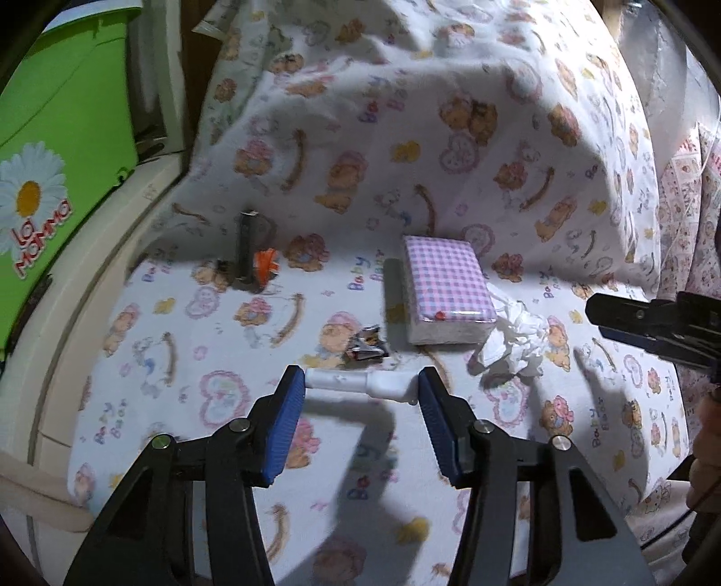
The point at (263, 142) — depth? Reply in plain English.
I'd estimate 13.7 cm.
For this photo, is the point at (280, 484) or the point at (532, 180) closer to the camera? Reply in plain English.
That would be the point at (280, 484).
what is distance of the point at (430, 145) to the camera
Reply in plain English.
The point at (430, 145) sits about 14.5 cm away.
